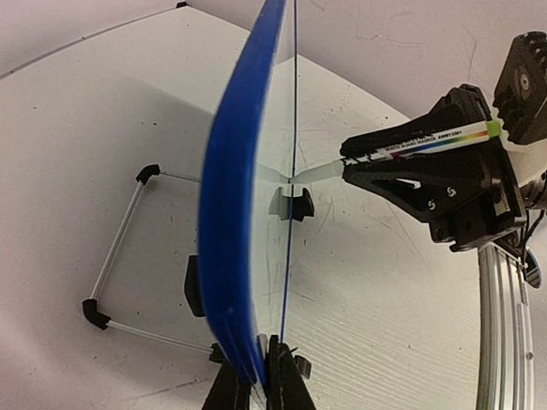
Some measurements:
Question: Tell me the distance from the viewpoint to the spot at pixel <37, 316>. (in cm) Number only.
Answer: 18.2

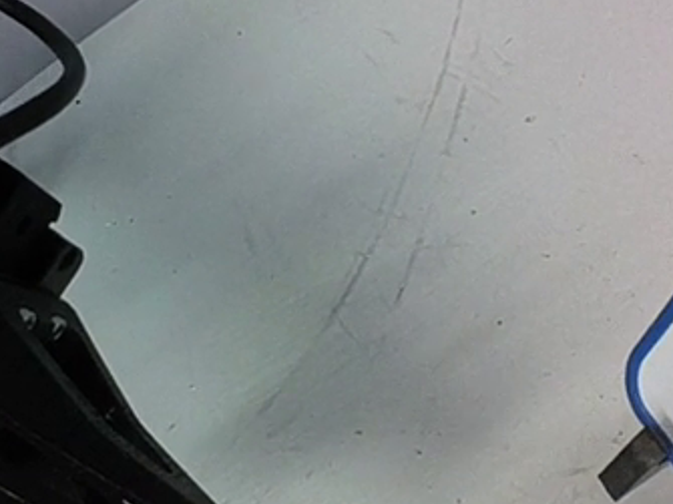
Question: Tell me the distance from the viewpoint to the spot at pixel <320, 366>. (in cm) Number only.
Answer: 33.4

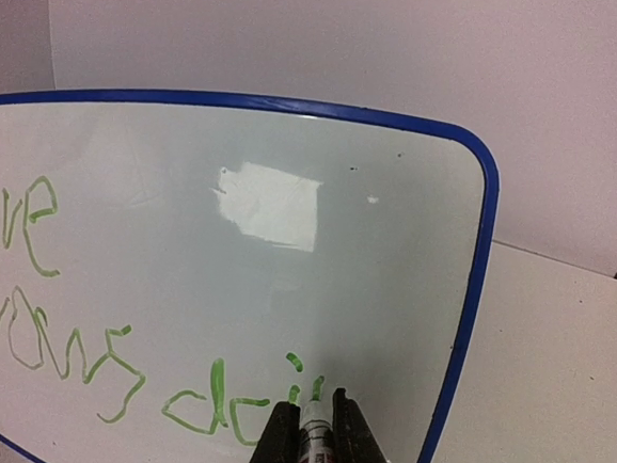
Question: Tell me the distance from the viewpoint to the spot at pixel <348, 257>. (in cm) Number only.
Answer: 12.7

